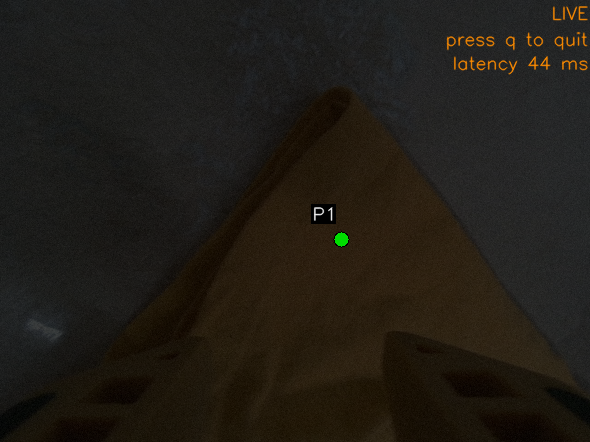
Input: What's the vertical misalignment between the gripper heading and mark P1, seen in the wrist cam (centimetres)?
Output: 0.5 cm up
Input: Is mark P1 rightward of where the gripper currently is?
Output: yes
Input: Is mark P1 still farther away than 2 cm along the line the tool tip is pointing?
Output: yes
